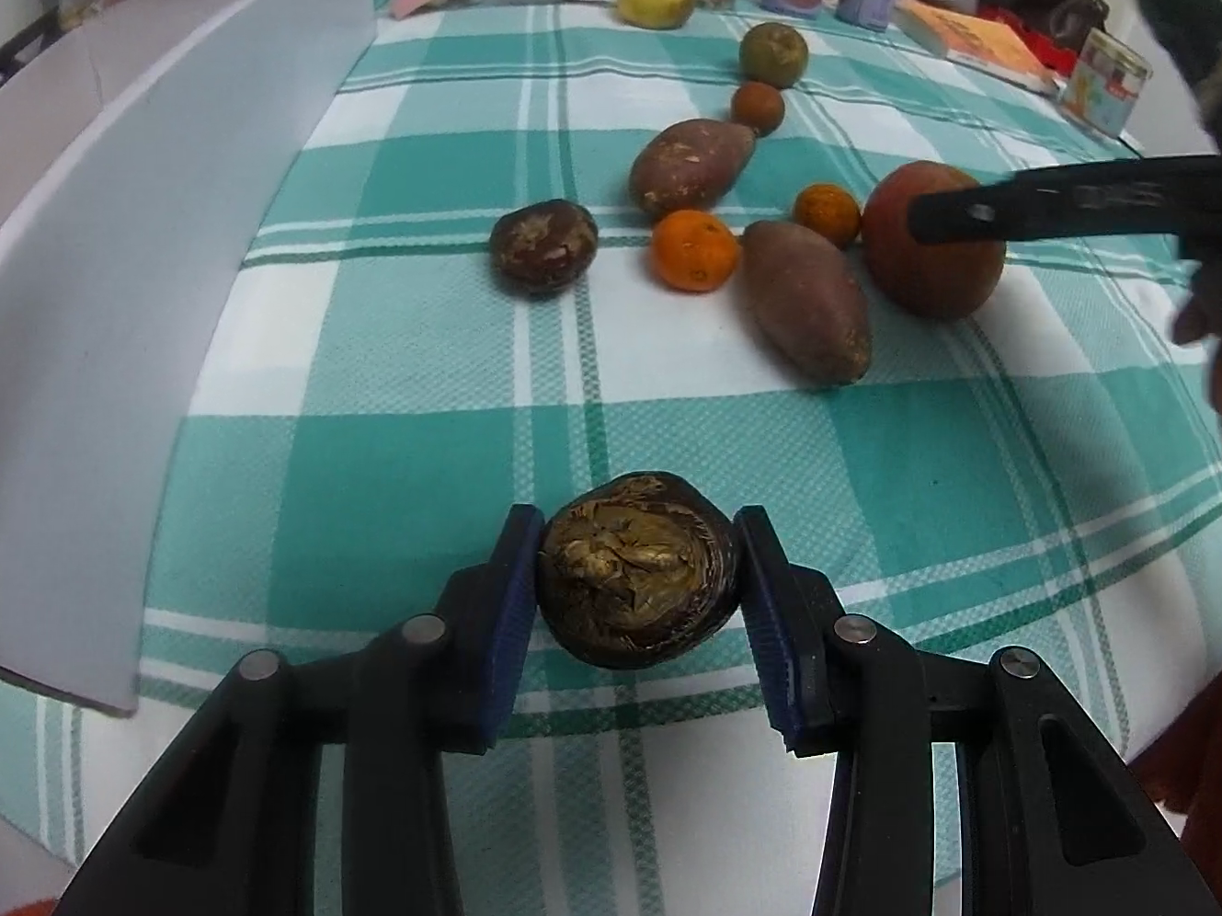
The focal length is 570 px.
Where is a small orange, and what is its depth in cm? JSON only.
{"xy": [695, 254], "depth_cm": 20.1}
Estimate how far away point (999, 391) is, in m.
0.20
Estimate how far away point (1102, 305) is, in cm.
25.3
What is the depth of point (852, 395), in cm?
19.1
